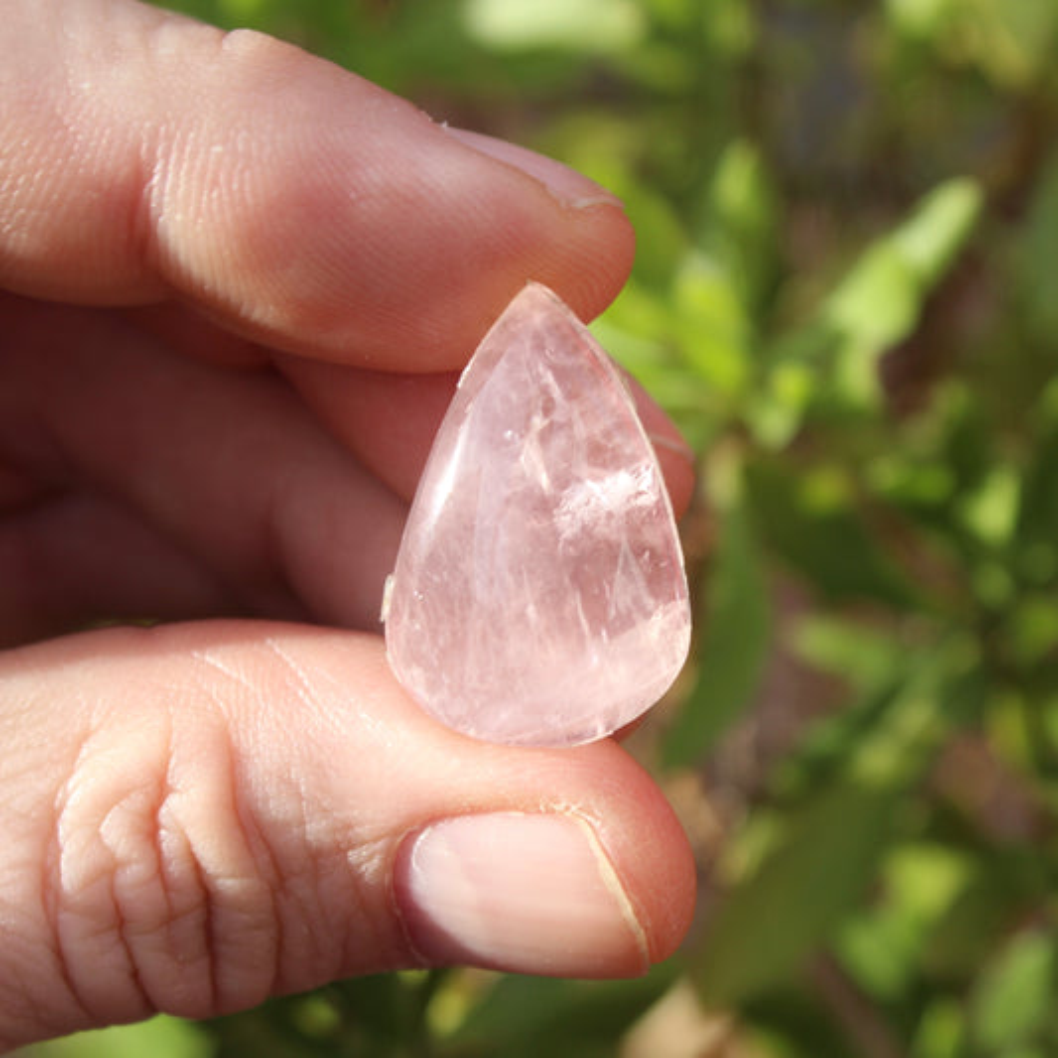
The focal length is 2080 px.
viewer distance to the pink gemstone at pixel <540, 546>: 13.3 centimetres.
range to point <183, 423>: 16.3 centimetres.
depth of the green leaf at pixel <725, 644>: 17.5 centimetres.
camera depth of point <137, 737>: 13.0 centimetres.
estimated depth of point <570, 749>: 13.4 centimetres.
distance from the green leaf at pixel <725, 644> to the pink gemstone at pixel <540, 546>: 4.6 centimetres.
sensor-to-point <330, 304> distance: 14.2 centimetres.
